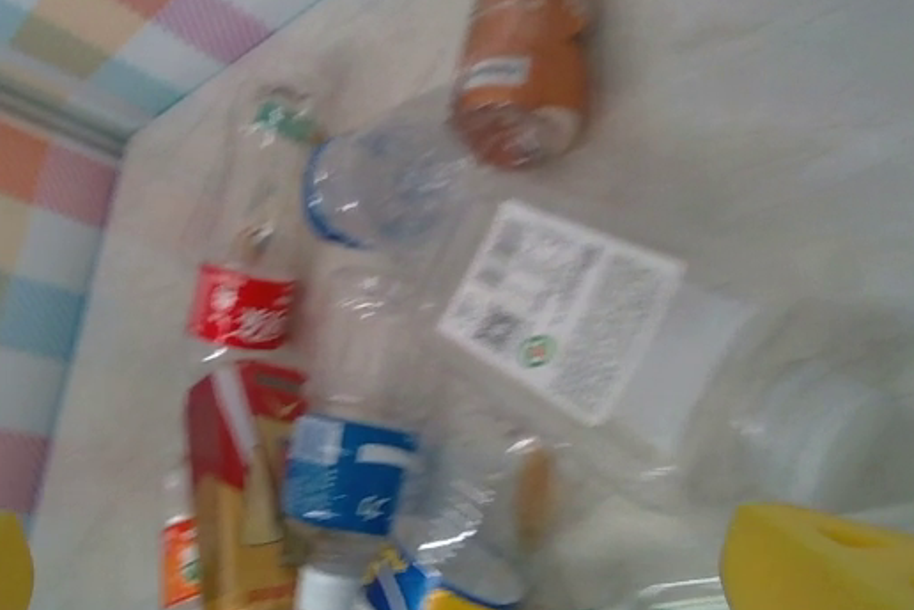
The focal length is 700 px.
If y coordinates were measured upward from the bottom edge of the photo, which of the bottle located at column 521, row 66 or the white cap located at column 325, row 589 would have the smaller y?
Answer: the white cap
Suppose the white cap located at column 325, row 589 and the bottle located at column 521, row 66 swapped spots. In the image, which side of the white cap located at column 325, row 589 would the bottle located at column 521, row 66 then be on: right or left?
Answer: left
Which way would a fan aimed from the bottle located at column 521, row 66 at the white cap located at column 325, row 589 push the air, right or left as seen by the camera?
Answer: left
